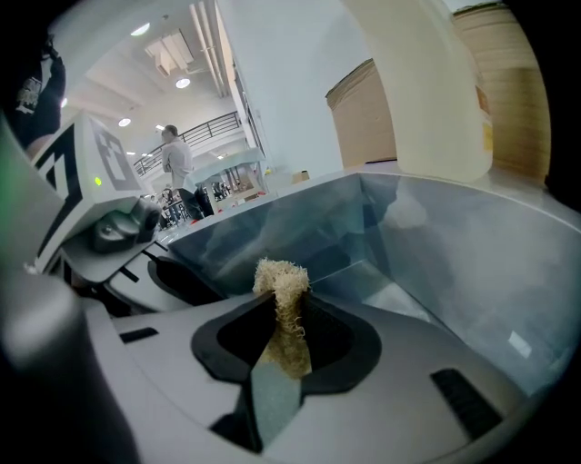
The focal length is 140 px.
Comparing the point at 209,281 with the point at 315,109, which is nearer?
the point at 209,281

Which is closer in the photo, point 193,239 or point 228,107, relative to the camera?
point 193,239

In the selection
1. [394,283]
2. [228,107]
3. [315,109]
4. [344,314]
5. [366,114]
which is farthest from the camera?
[228,107]

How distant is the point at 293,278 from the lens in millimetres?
107

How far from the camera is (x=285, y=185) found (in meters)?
0.905

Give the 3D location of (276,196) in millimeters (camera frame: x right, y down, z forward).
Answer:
(-14, -37, 141)

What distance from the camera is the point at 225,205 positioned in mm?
1108

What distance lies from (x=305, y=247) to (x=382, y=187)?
0.108 meters

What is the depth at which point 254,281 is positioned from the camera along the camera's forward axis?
0.166m

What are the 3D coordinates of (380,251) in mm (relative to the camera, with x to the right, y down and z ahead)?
(117, 27, 159)

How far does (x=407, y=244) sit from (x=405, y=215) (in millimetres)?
31

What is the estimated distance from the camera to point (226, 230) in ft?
0.438

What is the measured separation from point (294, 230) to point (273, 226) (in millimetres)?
24

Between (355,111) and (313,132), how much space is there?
274 millimetres

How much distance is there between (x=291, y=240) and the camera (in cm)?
15.6

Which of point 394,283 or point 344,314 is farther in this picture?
point 394,283

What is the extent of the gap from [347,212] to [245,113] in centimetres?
552.8

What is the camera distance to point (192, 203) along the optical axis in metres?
1.506

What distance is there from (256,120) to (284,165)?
928 millimetres

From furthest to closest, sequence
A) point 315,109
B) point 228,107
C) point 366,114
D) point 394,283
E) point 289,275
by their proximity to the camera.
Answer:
point 228,107, point 315,109, point 366,114, point 394,283, point 289,275

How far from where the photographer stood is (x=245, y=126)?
3877mm

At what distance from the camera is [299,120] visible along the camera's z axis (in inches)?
20.68

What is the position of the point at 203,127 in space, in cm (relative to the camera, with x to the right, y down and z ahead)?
(-350.7, -414.5, 407.7)
